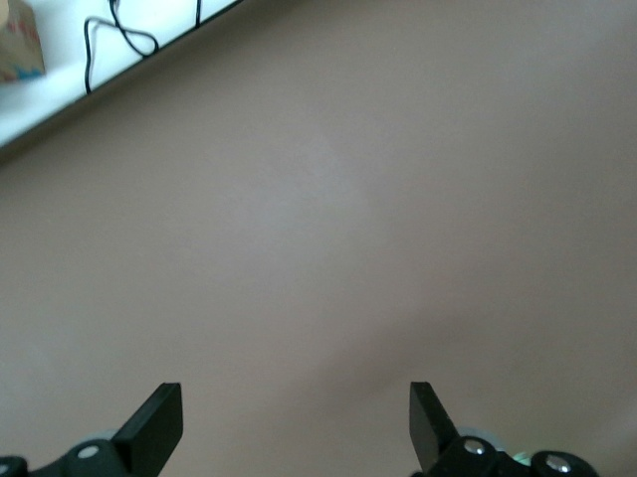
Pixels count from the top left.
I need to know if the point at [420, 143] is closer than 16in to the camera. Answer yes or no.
no
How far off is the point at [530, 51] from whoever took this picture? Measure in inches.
Roughly 26.5in.
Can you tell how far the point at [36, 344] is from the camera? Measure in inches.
The point at [36, 344] sits about 26.2in away.
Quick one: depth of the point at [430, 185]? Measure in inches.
Estimated at 26.3in.
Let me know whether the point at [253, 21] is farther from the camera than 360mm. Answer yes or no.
yes
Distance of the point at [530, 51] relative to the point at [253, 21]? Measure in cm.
49.0cm or so.
